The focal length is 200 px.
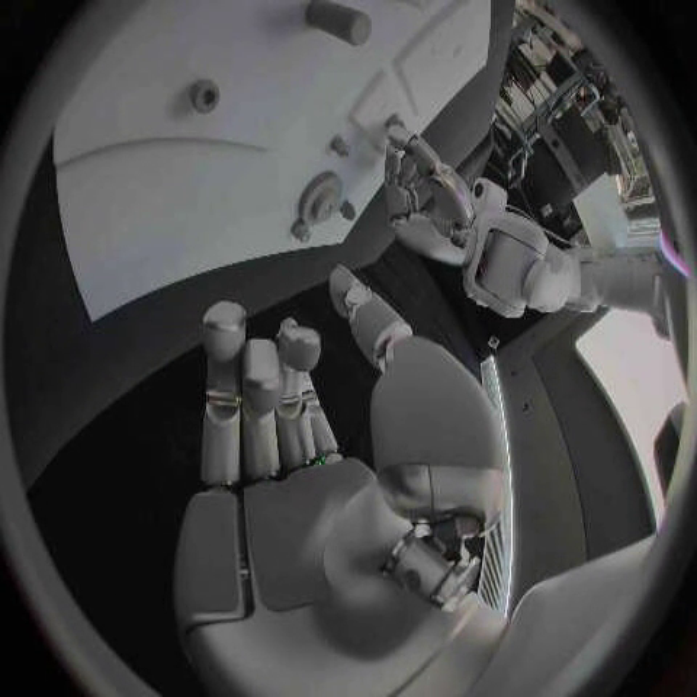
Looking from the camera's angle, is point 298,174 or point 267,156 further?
point 298,174

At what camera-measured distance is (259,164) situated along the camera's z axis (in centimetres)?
12.3

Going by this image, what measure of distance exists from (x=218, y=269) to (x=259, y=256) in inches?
2.12

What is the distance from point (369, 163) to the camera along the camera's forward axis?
0.22 metres

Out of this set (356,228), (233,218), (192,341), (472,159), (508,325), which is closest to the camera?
(233,218)

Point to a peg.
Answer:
(337,19)

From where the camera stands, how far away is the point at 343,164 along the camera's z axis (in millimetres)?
193

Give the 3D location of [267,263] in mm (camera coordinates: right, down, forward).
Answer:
(-104, -94, 251)

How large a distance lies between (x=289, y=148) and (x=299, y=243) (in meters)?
0.14

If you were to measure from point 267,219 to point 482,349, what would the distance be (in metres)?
2.79

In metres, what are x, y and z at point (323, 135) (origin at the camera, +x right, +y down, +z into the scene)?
(-0.018, -0.157, 0.140)

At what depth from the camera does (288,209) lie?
0.19 metres

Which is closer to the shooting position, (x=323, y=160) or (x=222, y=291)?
(x=323, y=160)

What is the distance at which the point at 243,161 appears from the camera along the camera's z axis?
110 mm

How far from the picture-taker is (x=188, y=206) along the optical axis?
0.330 feet

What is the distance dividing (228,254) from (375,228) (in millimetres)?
400

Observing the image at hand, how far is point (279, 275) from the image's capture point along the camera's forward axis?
302 millimetres

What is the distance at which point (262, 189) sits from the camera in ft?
0.47
